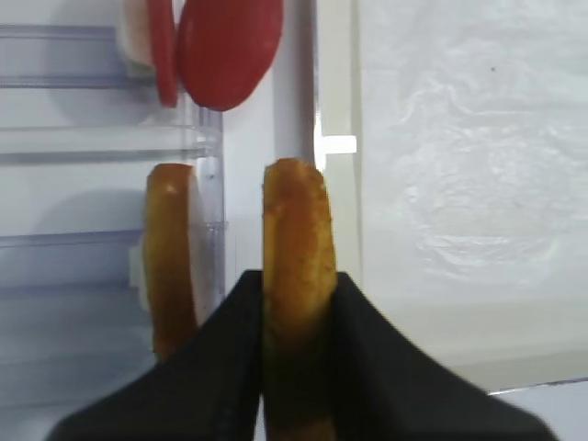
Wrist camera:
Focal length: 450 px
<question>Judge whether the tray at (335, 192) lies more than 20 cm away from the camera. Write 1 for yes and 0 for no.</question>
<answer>1</answer>
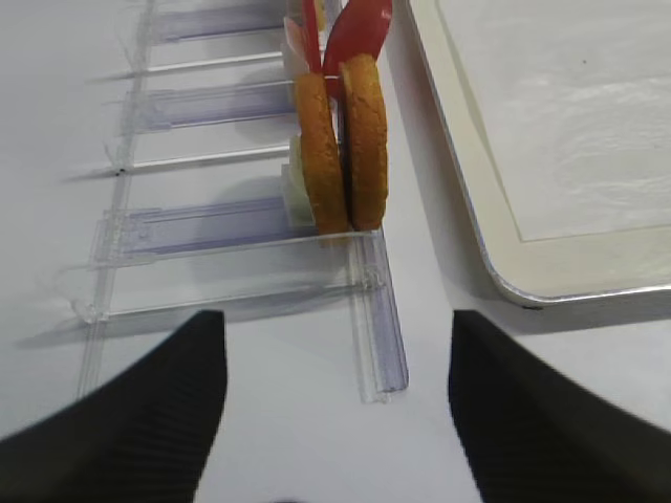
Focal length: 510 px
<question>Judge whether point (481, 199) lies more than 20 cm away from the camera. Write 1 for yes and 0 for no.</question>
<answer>1</answer>
